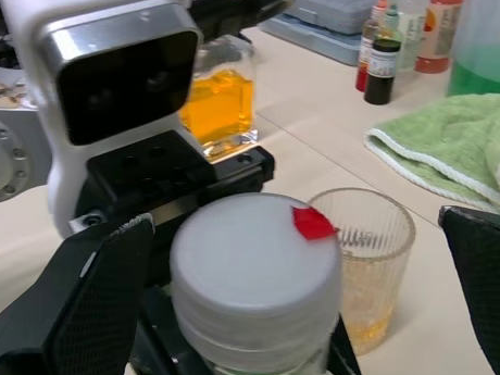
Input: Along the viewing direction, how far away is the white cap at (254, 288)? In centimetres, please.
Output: Around 8.6 centimetres.
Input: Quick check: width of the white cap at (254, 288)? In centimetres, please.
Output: About 3.6 centimetres.
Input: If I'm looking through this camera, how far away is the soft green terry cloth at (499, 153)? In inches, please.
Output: That's 15.7 inches.
